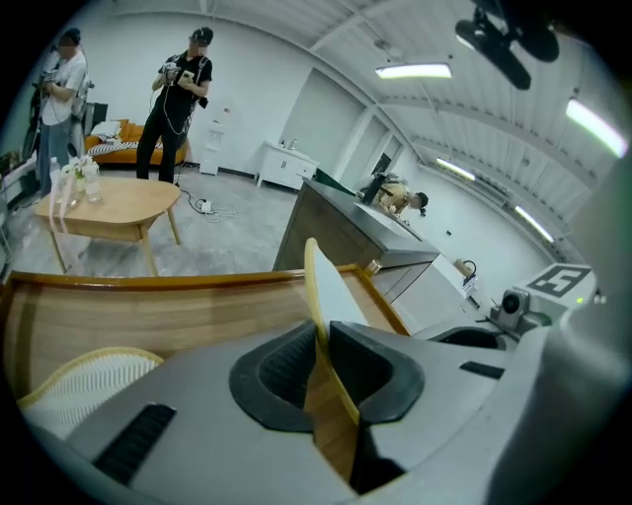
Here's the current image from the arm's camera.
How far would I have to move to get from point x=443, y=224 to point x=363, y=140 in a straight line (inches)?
138.5 in
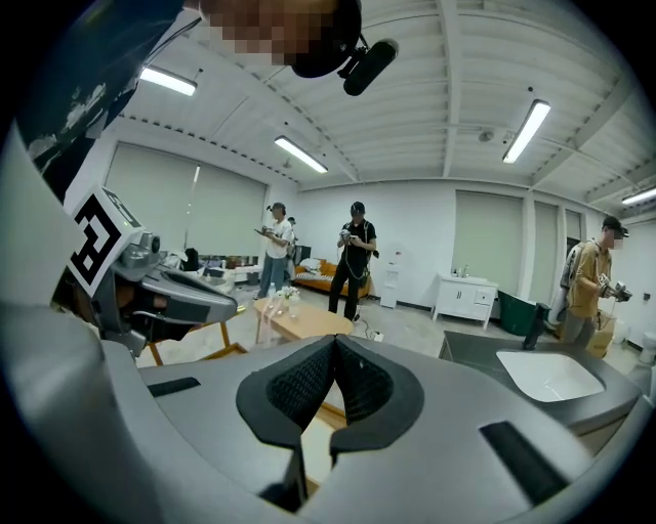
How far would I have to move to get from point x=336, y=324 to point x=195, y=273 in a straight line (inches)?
109.8 in
